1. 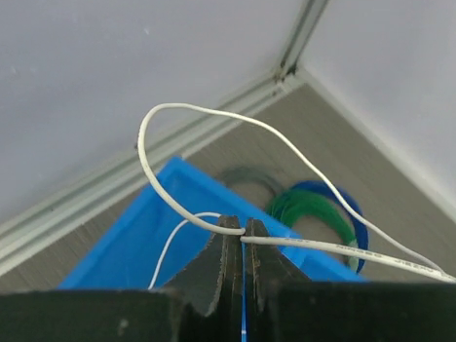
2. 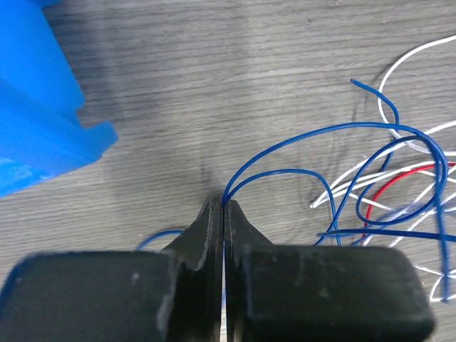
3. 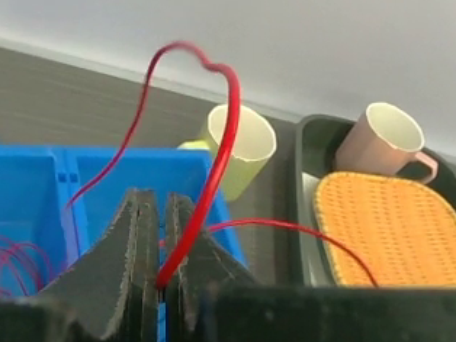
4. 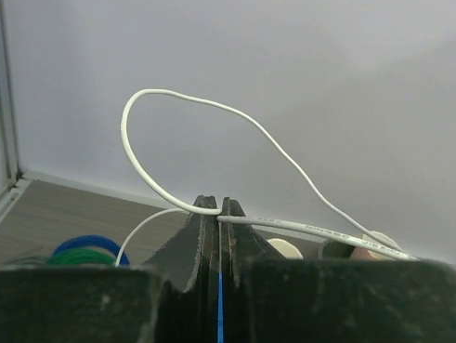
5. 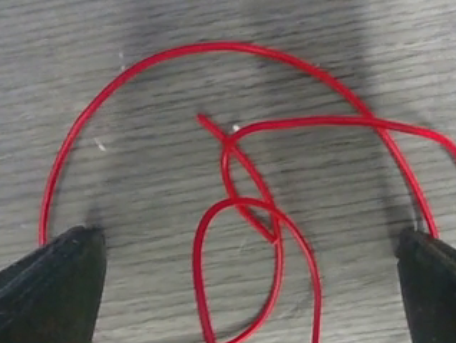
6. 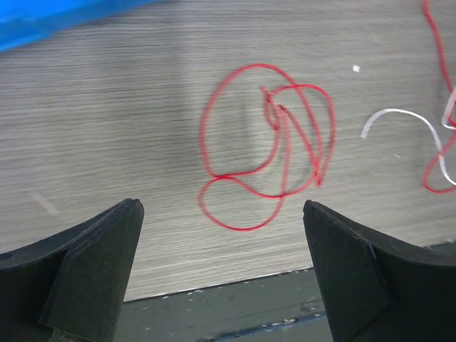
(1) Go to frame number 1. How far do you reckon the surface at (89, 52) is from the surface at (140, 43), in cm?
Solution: 5.8
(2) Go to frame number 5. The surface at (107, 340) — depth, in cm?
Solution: 16.8
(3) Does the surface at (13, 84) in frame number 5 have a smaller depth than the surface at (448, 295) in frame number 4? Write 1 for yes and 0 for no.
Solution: 0
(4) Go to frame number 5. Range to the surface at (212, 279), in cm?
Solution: 15.7
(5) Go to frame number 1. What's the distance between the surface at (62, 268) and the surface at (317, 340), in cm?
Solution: 43.5
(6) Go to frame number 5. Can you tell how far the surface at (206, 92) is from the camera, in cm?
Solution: 13.6
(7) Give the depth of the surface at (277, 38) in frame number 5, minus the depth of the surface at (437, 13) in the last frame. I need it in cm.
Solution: -11.5
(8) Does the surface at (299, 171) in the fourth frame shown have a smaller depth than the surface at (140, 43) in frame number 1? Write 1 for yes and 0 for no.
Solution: 0
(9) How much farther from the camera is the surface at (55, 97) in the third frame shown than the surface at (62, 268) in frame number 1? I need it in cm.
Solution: 29.3
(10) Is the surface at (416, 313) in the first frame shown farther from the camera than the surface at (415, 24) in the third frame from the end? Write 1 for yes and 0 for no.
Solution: 0
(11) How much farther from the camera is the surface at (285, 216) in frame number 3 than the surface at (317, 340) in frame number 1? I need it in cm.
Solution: 70.3
